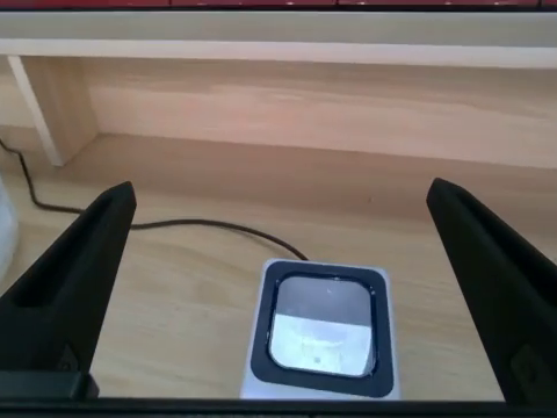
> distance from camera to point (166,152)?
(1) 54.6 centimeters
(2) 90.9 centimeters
(1)
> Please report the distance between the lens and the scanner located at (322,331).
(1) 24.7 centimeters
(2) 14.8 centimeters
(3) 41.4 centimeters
(1)
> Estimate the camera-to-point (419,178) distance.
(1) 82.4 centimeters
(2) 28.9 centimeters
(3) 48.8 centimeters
(3)
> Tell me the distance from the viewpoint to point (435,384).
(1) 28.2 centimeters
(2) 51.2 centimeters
(1)
